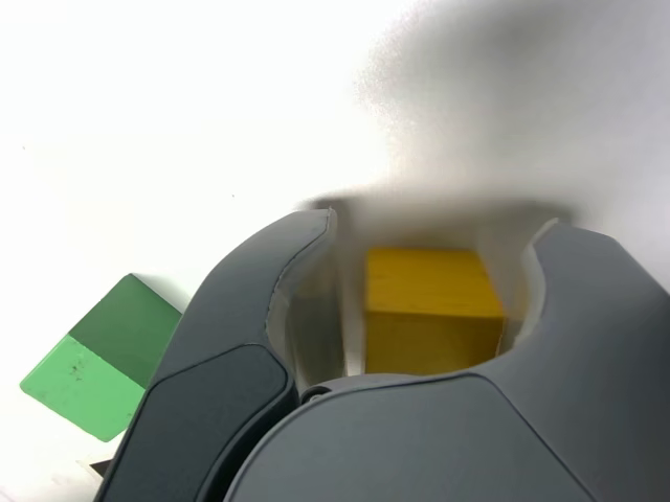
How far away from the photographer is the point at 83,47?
129 millimetres

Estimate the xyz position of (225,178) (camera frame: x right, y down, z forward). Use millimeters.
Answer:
(-38, -26, 145)

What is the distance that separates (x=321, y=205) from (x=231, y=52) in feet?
0.186

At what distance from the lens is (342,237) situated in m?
0.152

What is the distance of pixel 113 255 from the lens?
16.6cm

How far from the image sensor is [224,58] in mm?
126

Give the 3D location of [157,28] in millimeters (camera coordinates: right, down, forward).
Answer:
(-54, -69, 124)

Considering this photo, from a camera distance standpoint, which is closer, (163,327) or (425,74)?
(425,74)

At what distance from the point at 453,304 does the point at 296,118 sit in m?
0.077

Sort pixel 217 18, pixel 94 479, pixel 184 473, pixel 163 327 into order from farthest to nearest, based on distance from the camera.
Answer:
1. pixel 94 479
2. pixel 163 327
3. pixel 217 18
4. pixel 184 473

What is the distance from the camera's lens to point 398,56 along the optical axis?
12.2 cm

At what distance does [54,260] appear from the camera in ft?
0.557

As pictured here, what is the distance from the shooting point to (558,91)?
12.2cm

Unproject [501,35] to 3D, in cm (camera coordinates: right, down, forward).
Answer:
(4.9, -6.2, 11.7)

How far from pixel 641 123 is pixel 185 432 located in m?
0.149

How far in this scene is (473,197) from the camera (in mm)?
140

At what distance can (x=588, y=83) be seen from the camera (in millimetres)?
120

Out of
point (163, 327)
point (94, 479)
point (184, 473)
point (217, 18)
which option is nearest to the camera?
point (184, 473)

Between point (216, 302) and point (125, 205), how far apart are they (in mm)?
92

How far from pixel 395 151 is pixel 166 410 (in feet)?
0.338

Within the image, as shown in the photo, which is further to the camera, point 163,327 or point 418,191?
point 163,327

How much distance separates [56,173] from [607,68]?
187 millimetres

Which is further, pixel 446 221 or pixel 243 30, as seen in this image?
pixel 446 221
